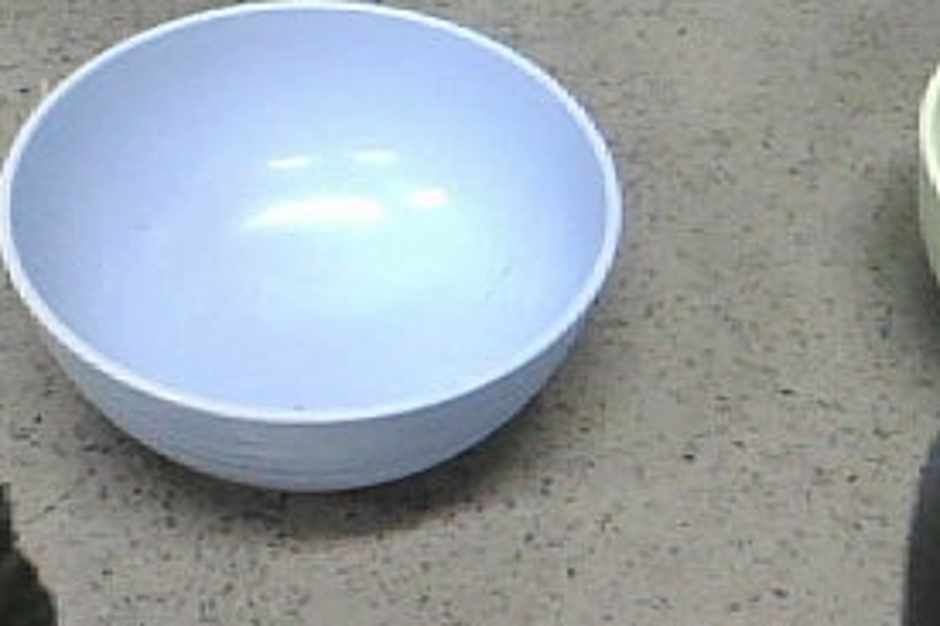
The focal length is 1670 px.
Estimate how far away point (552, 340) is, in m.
0.329
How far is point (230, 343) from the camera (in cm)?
38.7
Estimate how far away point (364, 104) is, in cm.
41.1
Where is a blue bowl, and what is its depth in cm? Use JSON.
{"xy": [312, 234], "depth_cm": 41.0}
